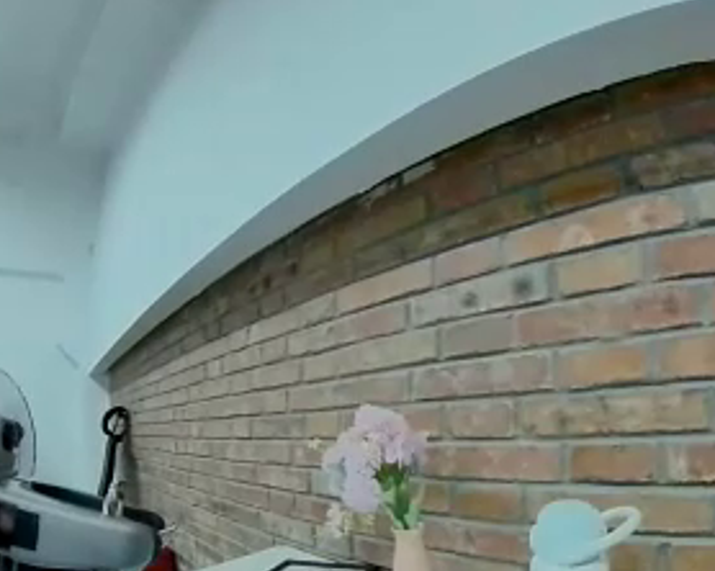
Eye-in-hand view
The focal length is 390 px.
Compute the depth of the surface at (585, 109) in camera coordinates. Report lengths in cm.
46.2cm.
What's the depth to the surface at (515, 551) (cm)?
39.4cm.
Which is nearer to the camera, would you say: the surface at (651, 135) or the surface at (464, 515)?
The surface at (651, 135).
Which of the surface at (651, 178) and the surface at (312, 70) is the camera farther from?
The surface at (312, 70).
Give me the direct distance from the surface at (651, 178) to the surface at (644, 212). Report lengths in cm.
4.4cm.
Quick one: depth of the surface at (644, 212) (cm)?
37.9cm.
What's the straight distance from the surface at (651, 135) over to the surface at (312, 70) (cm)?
57.5cm.
